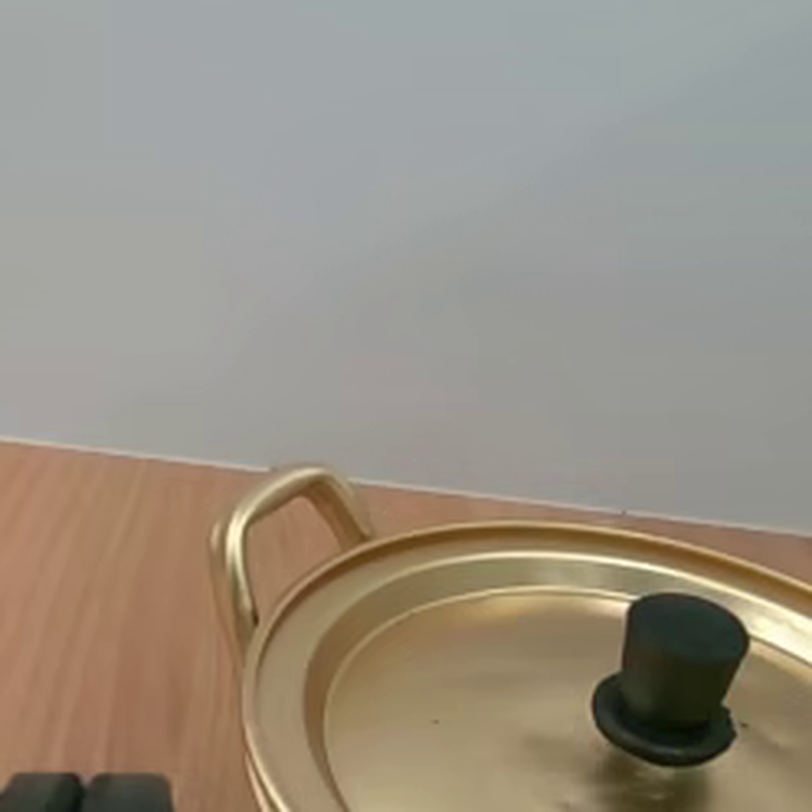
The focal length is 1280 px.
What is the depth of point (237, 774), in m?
0.35
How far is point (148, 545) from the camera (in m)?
0.45
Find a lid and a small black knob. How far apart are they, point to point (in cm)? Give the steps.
Lid: pixel (630, 780), depth: about 24.4 cm
Small black knob: pixel (666, 715), depth: about 24.6 cm
Offset in the image plane: about 1.4 cm
Depth offset = 24.6 - 24.4 = 0.2 cm
Total distance = sqrt(offset in the image plane^2 + depth offset^2) = sqrt(1.4^2 + 0.2^2) = 1.4 cm
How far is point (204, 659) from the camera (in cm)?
39.2
